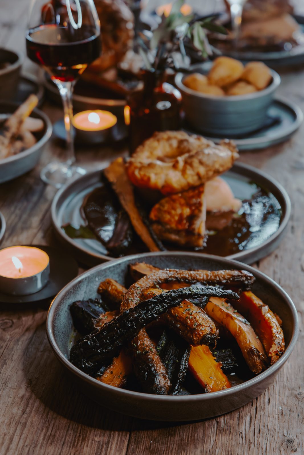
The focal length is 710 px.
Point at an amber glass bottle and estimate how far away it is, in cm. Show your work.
Location: (151, 108)
Opposite edges: (131, 153), (162, 72)
Size in pixels = sqrt((162 - 131)^2 + (153 - 72)^2) = 87 px
True size ≈ 11.2 cm
Distance = focal length * true size / size in pixels = 710 * 11.2 / 87 = 91.4 cm
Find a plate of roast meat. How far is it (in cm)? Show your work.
Location: (173, 204)
Opposite edges: (51, 209), (288, 198)
Size in pixels = sqrt((288 - 51)^2 + (209 - 198)^2) = 237 px
True size ≈ 27.0 cm
Distance = focal length * true size / size in pixels = 710 * 27.0 / 237 = 80.9 cm
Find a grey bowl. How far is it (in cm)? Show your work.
Location: (154, 401)
Opposite edges: (46, 332), (292, 348)
Size in pixels = sqrt((292 - 46)^2 + (348 - 332)^2) = 247 px
True size ≈ 21.1 cm
Distance = focal length * true size / size in pixels = 710 * 21.1 / 247 = 60.7 cm
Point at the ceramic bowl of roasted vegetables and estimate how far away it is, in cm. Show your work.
Location: (173, 334)
Opposite edges: (47, 332), (297, 335)
Size in pixels = sqrt((297 - 47)^2 + (335 - 332)^2) = 250 px
True size ≈ 21.7 cm
Distance = focal length * true size / size in pixels = 710 * 21.7 / 250 = 61.6 cm
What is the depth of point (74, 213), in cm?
83.5
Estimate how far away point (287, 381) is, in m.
0.650
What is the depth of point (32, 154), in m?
0.892
